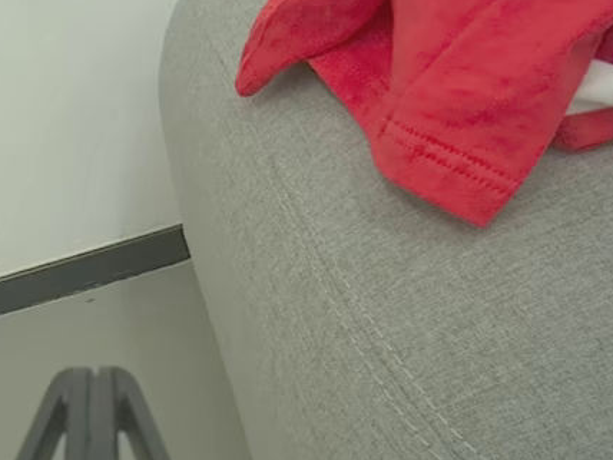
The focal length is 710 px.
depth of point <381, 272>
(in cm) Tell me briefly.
Around 28.3 cm.
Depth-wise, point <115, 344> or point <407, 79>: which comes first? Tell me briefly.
That would be point <407, 79>.
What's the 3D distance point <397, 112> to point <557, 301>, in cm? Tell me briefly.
They're about 8.8 cm apart.
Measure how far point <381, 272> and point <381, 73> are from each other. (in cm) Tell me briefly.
Roughly 9.8 cm in a straight line.
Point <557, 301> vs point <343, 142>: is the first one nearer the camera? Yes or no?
Yes
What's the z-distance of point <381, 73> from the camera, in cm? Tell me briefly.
Roughly 33.7 cm.
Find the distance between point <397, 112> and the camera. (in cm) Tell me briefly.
It's about 28.7 cm away.
